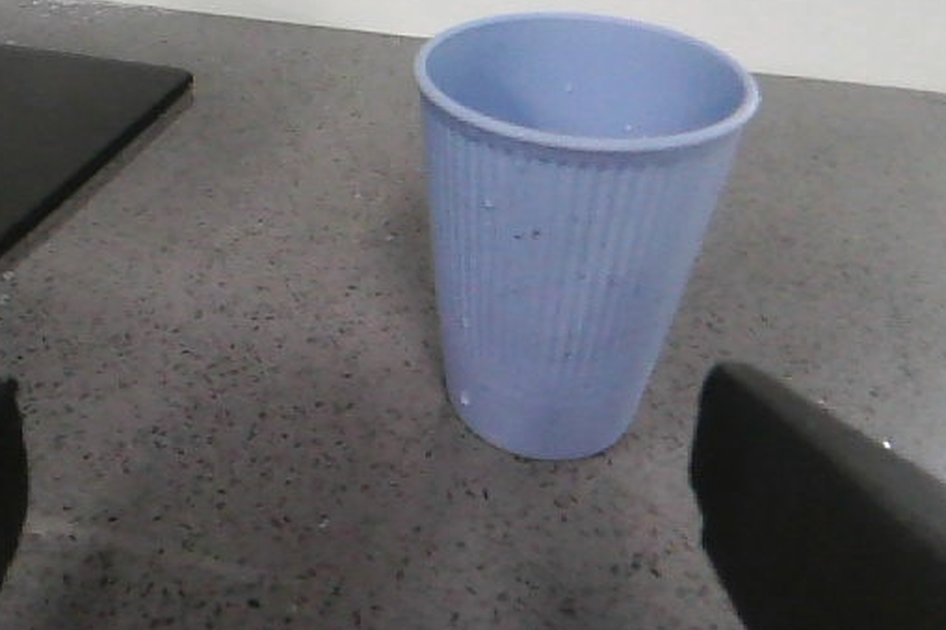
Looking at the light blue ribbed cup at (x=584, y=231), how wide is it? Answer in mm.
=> Roughly 67 mm.
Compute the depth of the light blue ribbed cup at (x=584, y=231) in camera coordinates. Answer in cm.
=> Close to 20 cm.
